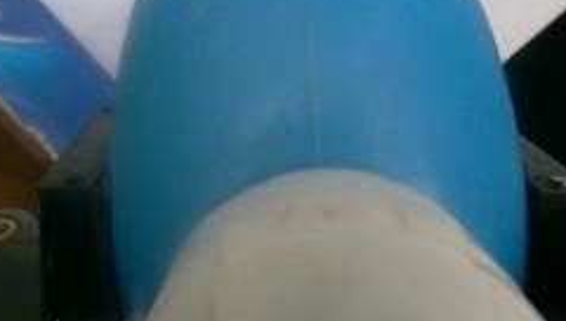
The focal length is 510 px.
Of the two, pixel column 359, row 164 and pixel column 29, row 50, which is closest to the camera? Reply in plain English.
Pixel column 359, row 164 and pixel column 29, row 50 differ in depth, and the closer of them is pixel column 359, row 164.
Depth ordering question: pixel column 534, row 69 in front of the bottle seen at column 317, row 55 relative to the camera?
no
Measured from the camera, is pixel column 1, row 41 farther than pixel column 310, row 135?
yes
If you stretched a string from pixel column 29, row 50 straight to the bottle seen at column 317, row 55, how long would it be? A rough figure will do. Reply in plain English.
A straight line from pixel column 29, row 50 to the bottle seen at column 317, row 55 would be 267 mm long.
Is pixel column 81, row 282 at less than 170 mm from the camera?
yes
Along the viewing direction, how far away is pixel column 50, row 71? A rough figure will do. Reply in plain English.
Seen from the camera, pixel column 50, row 71 lies at a depth of 295 mm.
